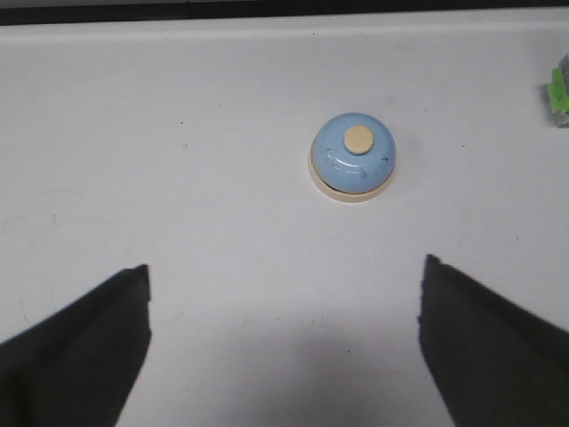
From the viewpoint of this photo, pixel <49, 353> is seven centimetres away.
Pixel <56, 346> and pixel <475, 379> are eight centimetres apart.
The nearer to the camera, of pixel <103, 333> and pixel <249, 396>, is pixel <103, 333>.
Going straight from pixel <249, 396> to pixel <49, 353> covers twenty-three centimetres.
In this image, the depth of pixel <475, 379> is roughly nine centimetres.
